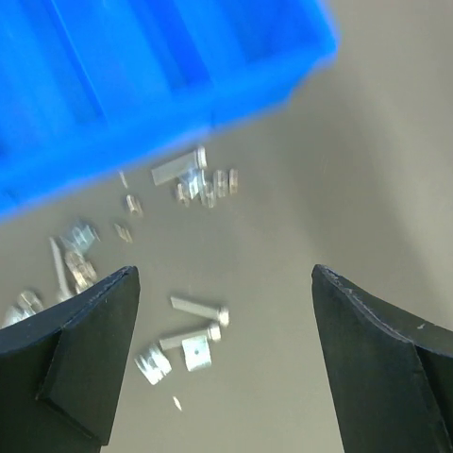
Lateral shift needed to align the end effector with the blue tray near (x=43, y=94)?
Answer:
I'd say 146 mm to the left.
Distance of the blue tray from the lens?
Answer:
The camera is 294 mm from the blue tray.
